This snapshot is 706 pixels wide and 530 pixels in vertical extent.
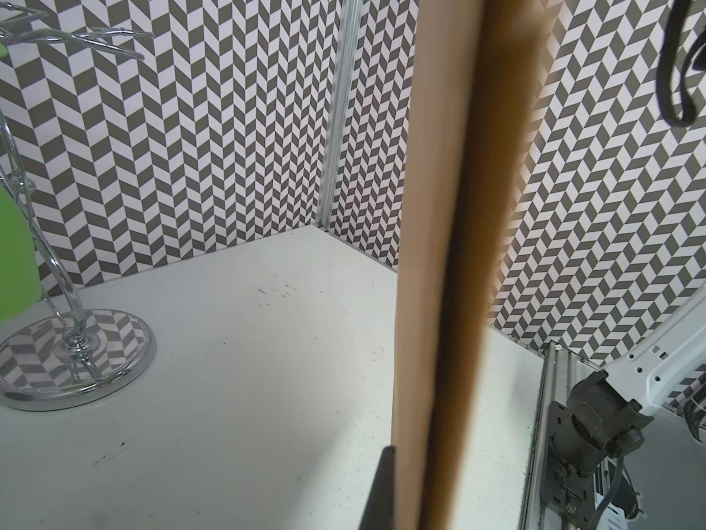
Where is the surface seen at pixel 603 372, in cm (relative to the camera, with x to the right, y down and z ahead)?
(32.9, 13.1, 35.5)

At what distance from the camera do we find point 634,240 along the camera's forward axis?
518mm

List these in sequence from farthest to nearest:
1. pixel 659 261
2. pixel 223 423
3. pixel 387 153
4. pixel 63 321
pixel 387 153
pixel 659 261
pixel 63 321
pixel 223 423

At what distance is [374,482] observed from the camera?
0.239ft

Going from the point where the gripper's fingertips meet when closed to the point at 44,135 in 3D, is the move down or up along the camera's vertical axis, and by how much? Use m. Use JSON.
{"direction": "up", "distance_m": 0.215}

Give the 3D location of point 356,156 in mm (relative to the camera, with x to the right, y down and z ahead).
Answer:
(14, -263, 788)

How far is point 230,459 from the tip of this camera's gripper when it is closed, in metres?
0.327

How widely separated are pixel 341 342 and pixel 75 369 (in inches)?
13.54

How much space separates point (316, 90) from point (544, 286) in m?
0.682

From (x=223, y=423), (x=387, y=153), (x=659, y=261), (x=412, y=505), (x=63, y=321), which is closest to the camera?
(x=412, y=505)

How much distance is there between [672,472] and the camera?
41.9 cm

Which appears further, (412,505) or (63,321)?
(63,321)

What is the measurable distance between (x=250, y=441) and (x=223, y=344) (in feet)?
0.519

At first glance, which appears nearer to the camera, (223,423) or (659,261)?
(223,423)

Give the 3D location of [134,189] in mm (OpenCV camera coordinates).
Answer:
(-366, -117, 543)

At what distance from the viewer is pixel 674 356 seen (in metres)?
0.298

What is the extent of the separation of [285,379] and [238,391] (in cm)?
6.4

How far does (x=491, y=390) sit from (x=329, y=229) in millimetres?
593

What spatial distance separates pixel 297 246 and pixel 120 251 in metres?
0.345

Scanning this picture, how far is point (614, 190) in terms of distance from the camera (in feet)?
1.687

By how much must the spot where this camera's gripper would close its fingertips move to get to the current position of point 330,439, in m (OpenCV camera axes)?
(-0.036, 0.158, 0.287)

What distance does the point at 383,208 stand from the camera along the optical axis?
786 millimetres

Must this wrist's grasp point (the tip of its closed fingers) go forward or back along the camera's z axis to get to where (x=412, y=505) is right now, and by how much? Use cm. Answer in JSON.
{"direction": "back", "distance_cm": 3.0}

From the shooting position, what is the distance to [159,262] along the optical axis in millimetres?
617

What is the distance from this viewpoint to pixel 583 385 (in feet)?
1.219

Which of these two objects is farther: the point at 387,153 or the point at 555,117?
the point at 387,153

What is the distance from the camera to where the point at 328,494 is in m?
0.328
